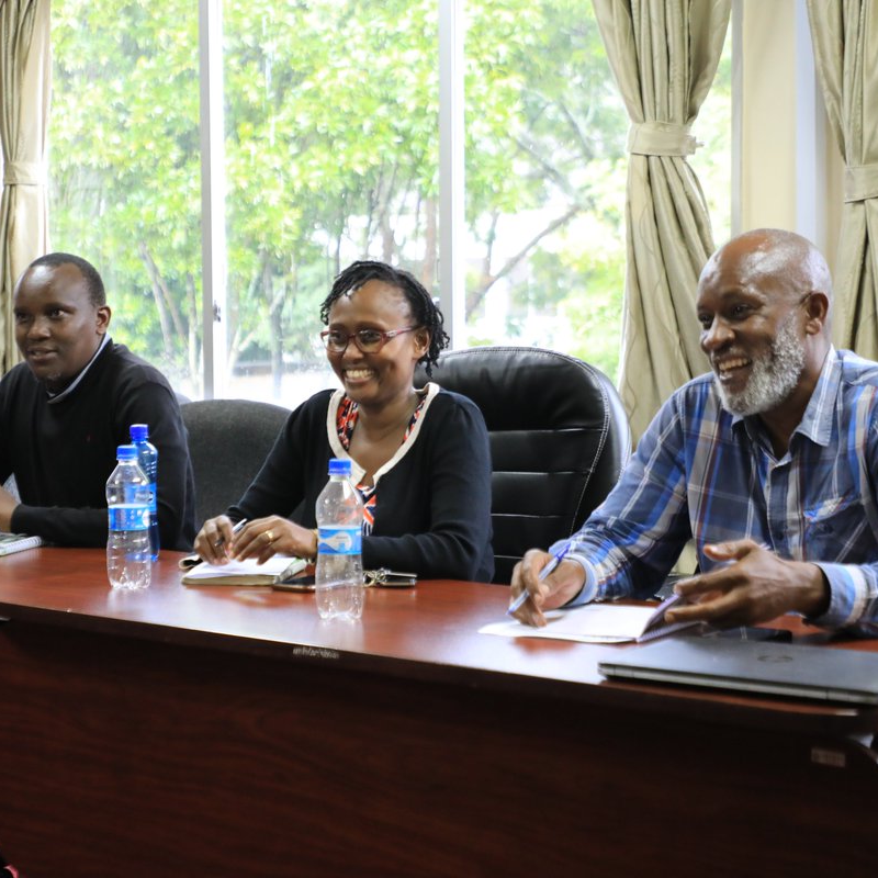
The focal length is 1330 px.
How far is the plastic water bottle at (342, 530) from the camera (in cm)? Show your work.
Edge pixels: (339, 458), (339, 618)
Real span ≈ 25.8 cm
Span in the image = 618 - 458 = 160 px
Depth = focal length × real span / span in the image = 1330 × 25.8 / 160 = 214.5 cm
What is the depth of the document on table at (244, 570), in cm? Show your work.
Edge pixels: (181, 579), (305, 567)
Real span ≈ 22.4 cm
Span in the image = √((305 - 181)² + (579 - 567)²) = 125 px
Depth = focal length × real span / span in the image = 1330 × 22.4 / 125 = 238.3 cm
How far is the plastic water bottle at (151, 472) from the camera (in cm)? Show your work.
Edge pixels: (132, 425), (157, 558)
Real span ≈ 28.6 cm
Span in the image = √((157 - 132)² + (558 - 425)²) = 135 px
Depth = focal length × real span / span in the image = 1330 × 28.6 / 135 = 281.8 cm
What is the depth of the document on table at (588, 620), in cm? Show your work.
Edge pixels: (494, 635), (685, 623)
Real span ≈ 27.6 cm
Span in the image = √((685 - 494)² + (635 - 623)²) = 191 px
Depth = focal length × real span / span in the image = 1330 × 27.6 / 191 = 192.2 cm
